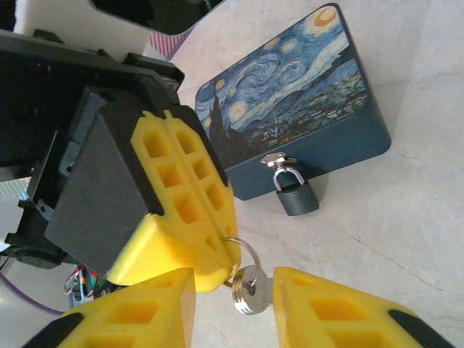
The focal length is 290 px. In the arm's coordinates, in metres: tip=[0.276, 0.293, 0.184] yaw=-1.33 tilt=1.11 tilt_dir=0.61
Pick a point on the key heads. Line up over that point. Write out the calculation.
Key heads: at (250, 291)
Going straight down, the gripper lands at: (258, 288)
Offset right in the image: about -0.002 m
Offset up in the image: about 0.000 m
Image right, in the arm's axes = (cos(yaw), sin(yaw)) = (cos(-1.33), sin(-1.33)) = (0.238, -0.971)
Image up, in the arm's axes = (-sin(yaw), cos(yaw)) = (0.971, 0.238)
Move = offset right * image right + offset up * image up = -0.002 * (0.238, -0.971) + 0.000 * (0.971, 0.238) = (0.000, 0.002) m
Target = tip + move = (0.276, 0.293) + (0.000, 0.002) = (0.276, 0.295) m
Distance to move = sqrt(0.000^2 + 0.002^2) = 0.002 m
Lined up already (within 0.02 m)? 0.002 < 0.02, so yes
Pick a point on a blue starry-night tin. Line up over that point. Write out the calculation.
Blue starry-night tin: at (297, 109)
Going straight down, the gripper lands at: (258, 288)
Offset right in the image: about -0.001 m
Offset up in the image: about 0.146 m
Image right, in the arm's axes = (cos(yaw), sin(yaw)) = (cos(-1.33), sin(-1.33)) = (0.238, -0.971)
Image up, in the arm's axes = (-sin(yaw), cos(yaw)) = (0.971, 0.238)
Move = offset right * image right + offset up * image up = -0.001 * (0.238, -0.971) + 0.146 * (0.971, 0.238) = (0.142, 0.036) m
Target = tip + move = (0.276, 0.293) + (0.142, 0.036) = (0.418, 0.329) m
Distance to move = sqrt(0.142^2 + 0.036^2) = 0.146 m
Lined up already (within 0.02 m)? 0.146 >= 0.02, so no
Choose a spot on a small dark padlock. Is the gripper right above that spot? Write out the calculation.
Small dark padlock: at (296, 194)
Going straight down, the gripper lands at: (258, 288)
Offset right in the image: about -0.033 m (measured parallel to the ground, though from here the point appears right of the landing spot)
Offset up in the image: about 0.099 m
Image right, in the arm's axes = (cos(yaw), sin(yaw)) = (cos(-1.33), sin(-1.33)) = (0.238, -0.971)
Image up, in the arm's axes = (-sin(yaw), cos(yaw)) = (0.971, 0.238)
Move = offset right * image right + offset up * image up = -0.033 * (0.238, -0.971) + 0.099 * (0.971, 0.238) = (0.088, 0.056) m
Target = tip + move = (0.276, 0.293) + (0.088, 0.056) = (0.364, 0.349) m
Distance to move = sqrt(0.088^2 + 0.056^2) = 0.104 m
Lined up (within 0.02 m)? 0.104 >= 0.02, so no
